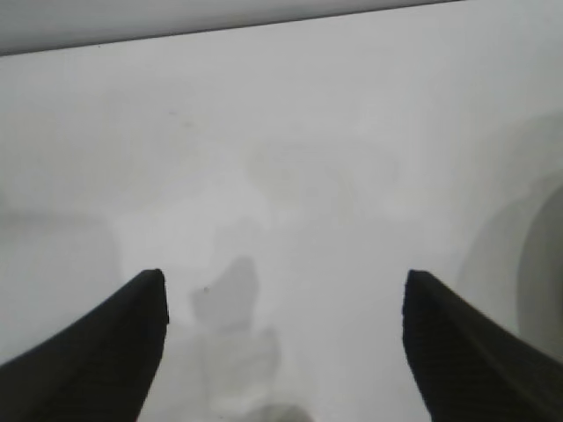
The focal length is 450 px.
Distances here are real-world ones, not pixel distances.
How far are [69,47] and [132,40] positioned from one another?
3.4cm

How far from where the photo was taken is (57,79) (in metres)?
0.243

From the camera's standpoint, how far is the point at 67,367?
0.247ft

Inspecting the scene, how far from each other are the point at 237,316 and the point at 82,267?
82mm

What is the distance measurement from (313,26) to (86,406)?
0.923 ft

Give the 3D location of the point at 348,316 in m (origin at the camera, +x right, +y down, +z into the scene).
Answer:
(0.036, 0.069, 0.268)

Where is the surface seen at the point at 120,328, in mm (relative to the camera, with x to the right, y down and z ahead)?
(-34, 26, 92)

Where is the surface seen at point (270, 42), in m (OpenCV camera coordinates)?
(-0.011, -0.101, 0.293)

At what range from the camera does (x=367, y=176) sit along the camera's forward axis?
295 mm

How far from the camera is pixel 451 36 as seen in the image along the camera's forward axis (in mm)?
351

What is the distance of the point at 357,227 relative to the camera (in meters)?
0.284

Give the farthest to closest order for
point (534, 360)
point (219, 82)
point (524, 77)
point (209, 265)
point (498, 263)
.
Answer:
point (524, 77)
point (498, 263)
point (219, 82)
point (209, 265)
point (534, 360)

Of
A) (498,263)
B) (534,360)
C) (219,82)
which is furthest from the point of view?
(498,263)

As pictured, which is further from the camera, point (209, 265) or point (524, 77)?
point (524, 77)

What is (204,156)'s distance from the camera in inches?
10.24

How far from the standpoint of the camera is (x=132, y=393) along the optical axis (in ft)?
0.327

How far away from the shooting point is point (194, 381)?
0.231 meters

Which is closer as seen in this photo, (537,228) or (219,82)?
(219,82)

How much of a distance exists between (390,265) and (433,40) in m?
0.177

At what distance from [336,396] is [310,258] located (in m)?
0.077

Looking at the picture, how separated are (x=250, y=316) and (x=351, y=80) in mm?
169

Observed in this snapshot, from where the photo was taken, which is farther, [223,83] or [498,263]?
[498,263]

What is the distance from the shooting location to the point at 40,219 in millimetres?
225
